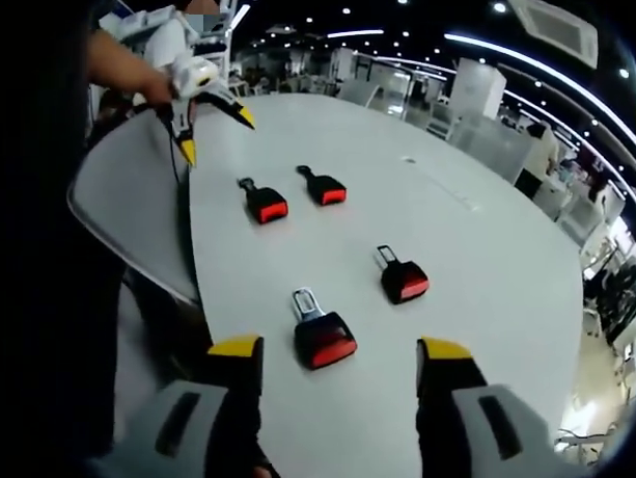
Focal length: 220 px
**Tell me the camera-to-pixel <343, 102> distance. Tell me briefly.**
Maybe 55.6 inches.

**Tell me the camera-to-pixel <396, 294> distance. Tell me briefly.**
Maybe 9.3 inches.

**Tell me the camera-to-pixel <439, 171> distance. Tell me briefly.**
Maybe 23.4 inches.

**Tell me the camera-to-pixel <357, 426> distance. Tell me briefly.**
Maybe 5.7 inches.

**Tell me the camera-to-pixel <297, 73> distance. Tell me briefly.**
Maybe 174.6 inches.

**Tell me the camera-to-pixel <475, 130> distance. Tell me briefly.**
Maybe 32.9 inches.

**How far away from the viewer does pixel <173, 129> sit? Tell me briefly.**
It's about 10.9 inches away.

